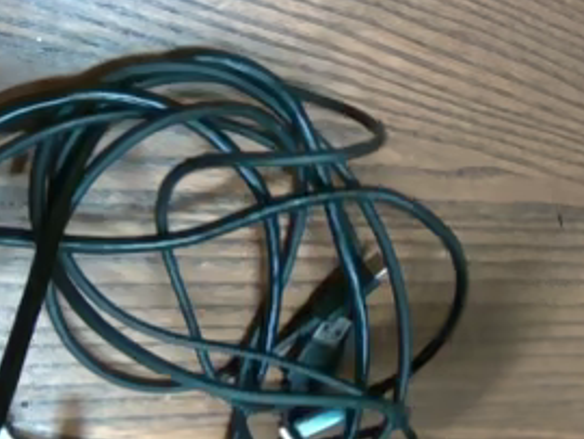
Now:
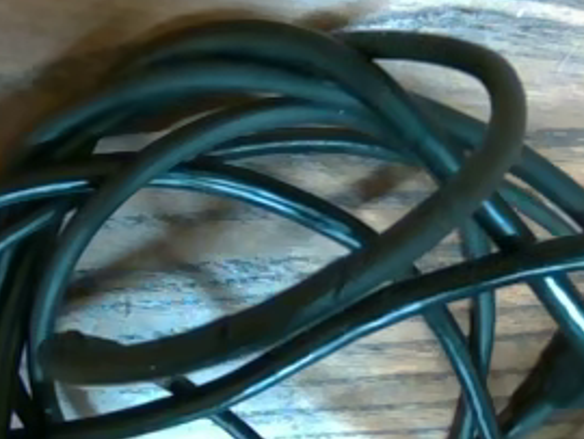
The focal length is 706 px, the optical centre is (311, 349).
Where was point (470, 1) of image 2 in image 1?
[7, 29]
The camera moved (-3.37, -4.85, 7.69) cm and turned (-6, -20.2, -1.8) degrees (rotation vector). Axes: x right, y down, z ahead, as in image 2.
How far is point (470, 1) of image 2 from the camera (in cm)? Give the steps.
In image 1: (7, 29)
Lens distortion: small
Without the rotation = (7, 29) rotated by (6, 20.2, 1.8) degrees = (275, -40)
Parallax in x = 275 - 470 = -195 px
Pixels from centre = 275 - 311 = -36 px
Depth = (focal length × move right - pixels from centre × move ahead) / parallax = (706 × (-3.37) - (-36) × 7.69) / (-195) = (-2379.22 - (-276.84)) / (-195) = -2102.38 / (-195) = 10.8 cm
